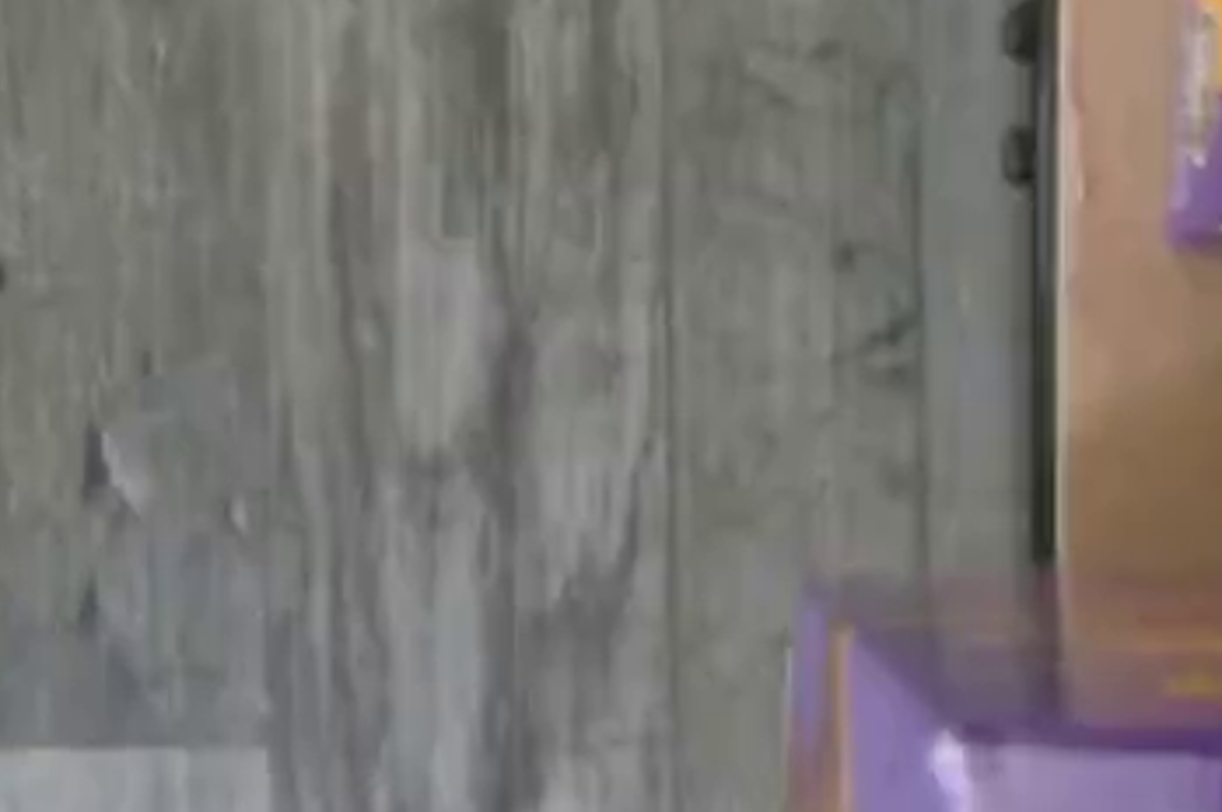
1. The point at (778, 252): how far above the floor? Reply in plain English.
It's 0.000 m up.
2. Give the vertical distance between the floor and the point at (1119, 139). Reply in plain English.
Its height is 0.068 m.
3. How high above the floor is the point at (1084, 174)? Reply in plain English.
It's 0.068 m up.
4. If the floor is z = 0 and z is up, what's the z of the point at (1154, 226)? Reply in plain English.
Its height is 0.068 m.
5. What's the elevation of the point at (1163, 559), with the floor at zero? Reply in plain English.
It's 0.069 m up.
